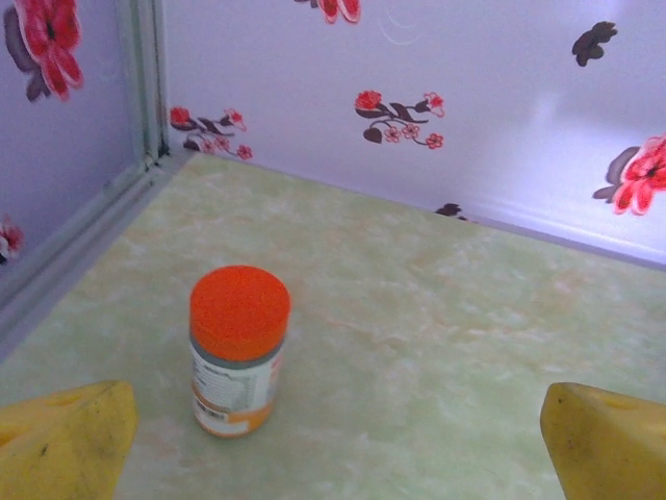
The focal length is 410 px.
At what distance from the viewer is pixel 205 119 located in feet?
1.711

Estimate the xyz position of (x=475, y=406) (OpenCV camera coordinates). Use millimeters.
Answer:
(111, 123, 318)

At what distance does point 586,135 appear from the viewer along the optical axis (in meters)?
0.461

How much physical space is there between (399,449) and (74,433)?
0.248 m

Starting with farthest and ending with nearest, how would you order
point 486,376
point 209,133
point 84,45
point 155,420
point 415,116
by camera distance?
point 209,133 → point 415,116 → point 84,45 → point 486,376 → point 155,420

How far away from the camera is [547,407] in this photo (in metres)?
0.092

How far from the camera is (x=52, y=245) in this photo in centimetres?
37.5

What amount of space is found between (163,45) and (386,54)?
25.8 centimetres

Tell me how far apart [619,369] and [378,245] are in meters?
0.257

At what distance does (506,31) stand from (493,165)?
14.8 cm

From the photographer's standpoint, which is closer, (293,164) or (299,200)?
(299,200)

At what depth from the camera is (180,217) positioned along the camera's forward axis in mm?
417

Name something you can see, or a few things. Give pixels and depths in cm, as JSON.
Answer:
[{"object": "printed label", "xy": [235, 388], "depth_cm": 22.1}]

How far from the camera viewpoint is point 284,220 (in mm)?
448

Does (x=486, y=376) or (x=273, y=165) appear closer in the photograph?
(x=486, y=376)

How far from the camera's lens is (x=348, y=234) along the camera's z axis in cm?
45.1

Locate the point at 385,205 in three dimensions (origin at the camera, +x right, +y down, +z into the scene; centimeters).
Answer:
(6.5, -5.5, 51.0)

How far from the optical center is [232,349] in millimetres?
200
